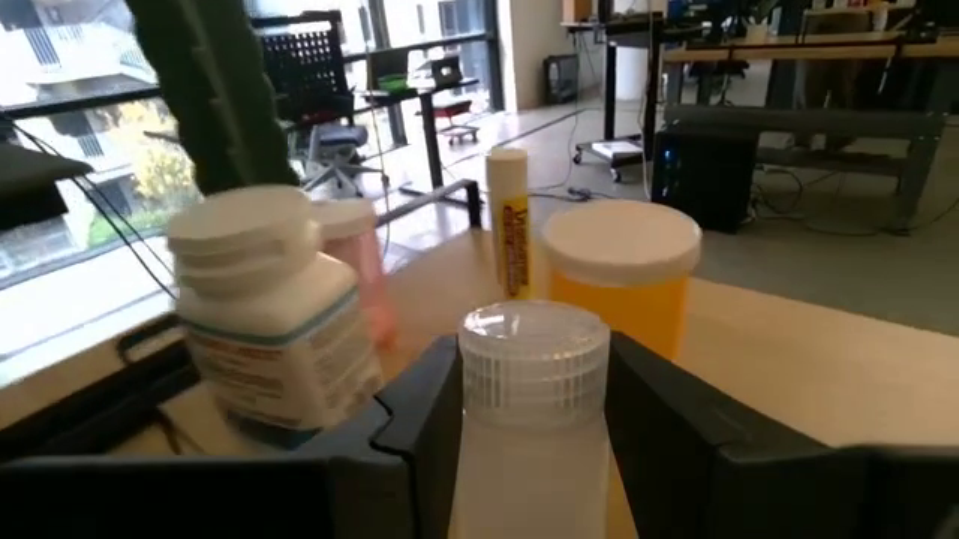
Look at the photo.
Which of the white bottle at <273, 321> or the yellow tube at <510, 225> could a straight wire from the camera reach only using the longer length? the yellow tube
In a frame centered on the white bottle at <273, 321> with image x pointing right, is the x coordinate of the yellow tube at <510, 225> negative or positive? positive
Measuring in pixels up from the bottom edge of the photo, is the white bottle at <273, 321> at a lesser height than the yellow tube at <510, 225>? yes
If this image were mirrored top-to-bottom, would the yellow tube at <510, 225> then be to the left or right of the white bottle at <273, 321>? right
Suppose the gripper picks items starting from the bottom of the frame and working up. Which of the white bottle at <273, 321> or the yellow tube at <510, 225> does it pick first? the white bottle
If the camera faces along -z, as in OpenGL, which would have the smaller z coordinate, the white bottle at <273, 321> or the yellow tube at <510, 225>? the yellow tube
